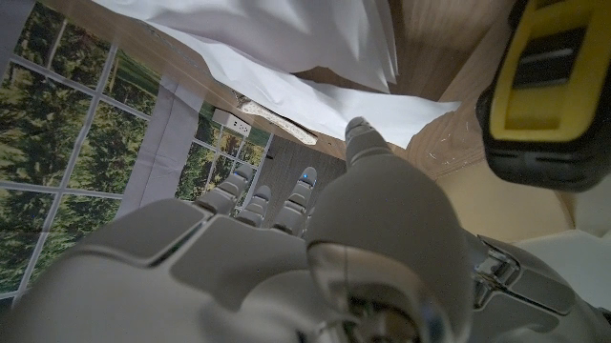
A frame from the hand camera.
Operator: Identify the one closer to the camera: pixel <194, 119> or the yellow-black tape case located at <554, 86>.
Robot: Should be the yellow-black tape case located at <554, 86>.
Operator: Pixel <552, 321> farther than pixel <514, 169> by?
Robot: Something like 7.5 centimetres.
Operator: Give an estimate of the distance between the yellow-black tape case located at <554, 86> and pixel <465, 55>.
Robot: About 7.3 centimetres apart.
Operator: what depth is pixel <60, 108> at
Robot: Depth: 41.6 centimetres.
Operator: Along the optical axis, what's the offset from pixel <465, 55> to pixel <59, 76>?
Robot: I'd say 28.0 centimetres.
